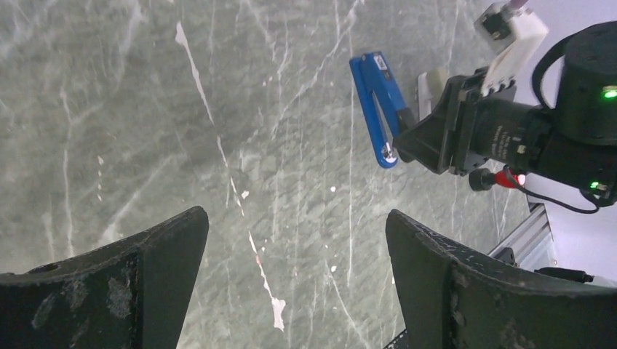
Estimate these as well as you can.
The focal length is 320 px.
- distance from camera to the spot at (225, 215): 310 millimetres
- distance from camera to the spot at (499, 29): 262 millimetres
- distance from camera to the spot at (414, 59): 487 millimetres
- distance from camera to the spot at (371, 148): 424 millimetres
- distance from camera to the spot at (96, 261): 81 millimetres
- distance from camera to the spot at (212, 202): 304 millimetres
